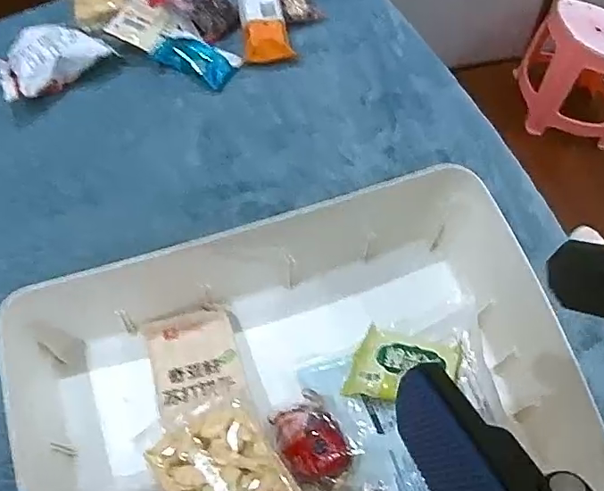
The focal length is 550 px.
[INFO] nearest pick (the surface at [301, 55], the surface at [56, 338]): The surface at [56, 338]
[INFO] viewer distance to the surface at [482, 320]: 0.376m
[INFO] closest to lens, the surface at [490, 474] or the surface at [312, 348]: The surface at [490, 474]
[INFO] front-most of the surface at [561, 152], the surface at [202, 476]: The surface at [202, 476]
